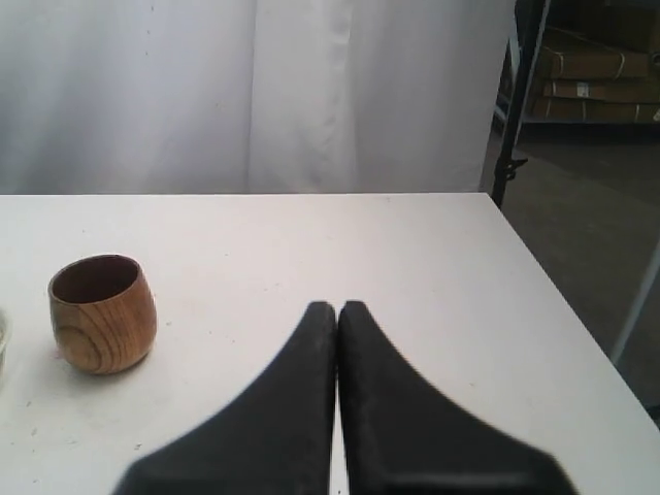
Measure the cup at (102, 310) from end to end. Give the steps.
Real size ≈ 9.7 cm
Edges: (92, 257), (115, 373)
Apparent size = sqrt((115 - 92)^2 + (373 - 257)^2) = 118 px
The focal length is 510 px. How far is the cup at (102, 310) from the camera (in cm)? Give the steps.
Distance = focal length * real size / apparent size = 510 * 9.7 / 118 = 41.9 cm
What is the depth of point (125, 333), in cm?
40.0
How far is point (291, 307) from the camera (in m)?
0.516
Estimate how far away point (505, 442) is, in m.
0.061
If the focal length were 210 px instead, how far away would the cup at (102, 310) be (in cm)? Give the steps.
Distance = focal length * real size / apparent size = 210 * 9.7 / 118 = 17.3 cm
